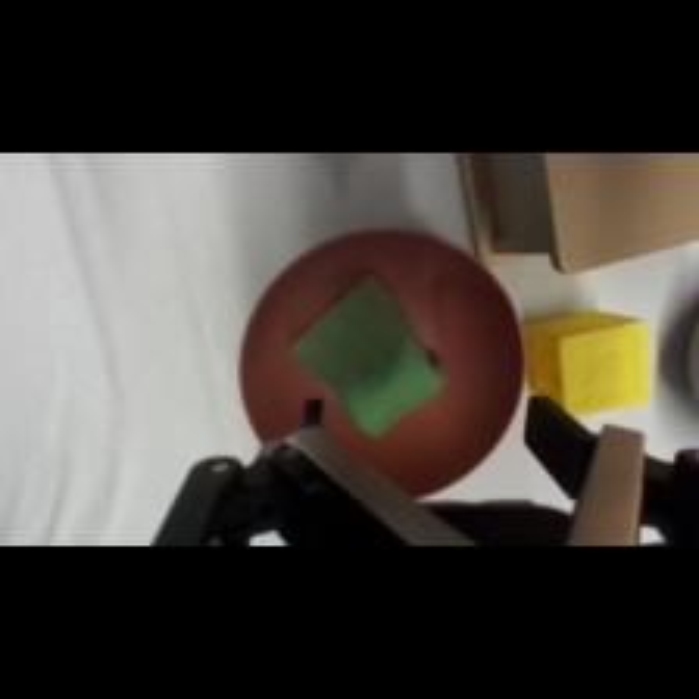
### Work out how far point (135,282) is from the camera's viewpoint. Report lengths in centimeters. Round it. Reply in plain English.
It's about 27 cm away.

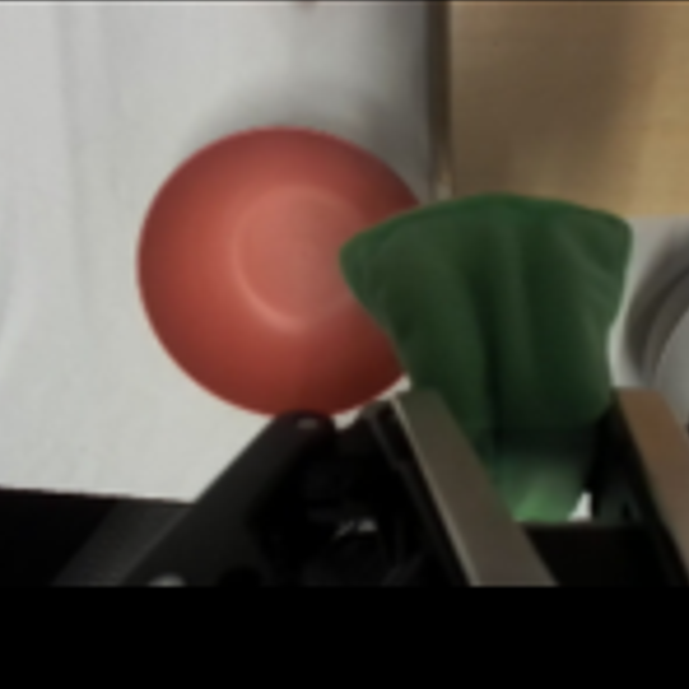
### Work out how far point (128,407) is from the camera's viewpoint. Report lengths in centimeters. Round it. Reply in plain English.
It's about 43 cm away.

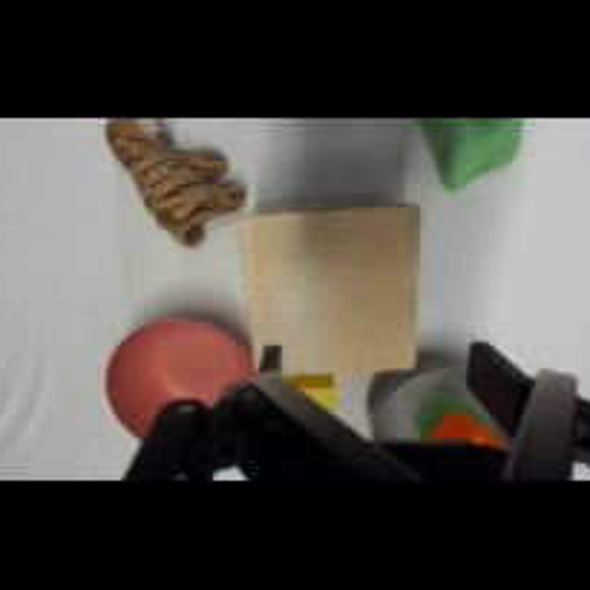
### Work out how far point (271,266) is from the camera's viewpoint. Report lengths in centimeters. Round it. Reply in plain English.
It's about 30 cm away.

